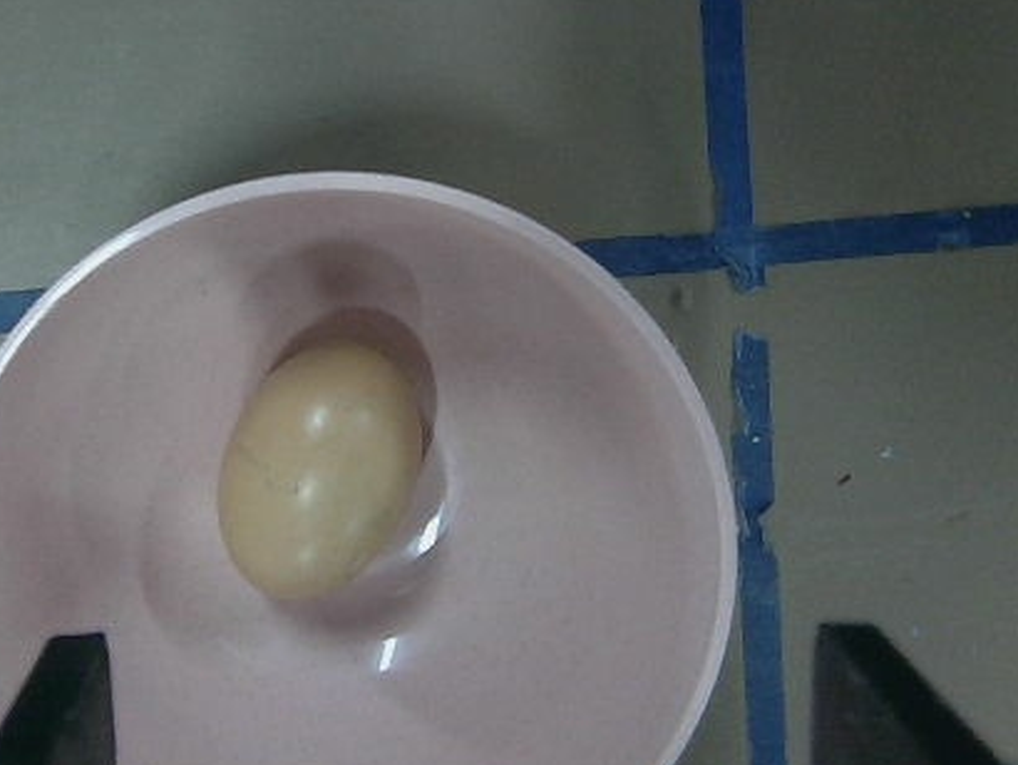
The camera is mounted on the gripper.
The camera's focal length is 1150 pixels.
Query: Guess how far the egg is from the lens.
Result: 24.8 centimetres.
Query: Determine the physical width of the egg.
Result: 4.2 centimetres.
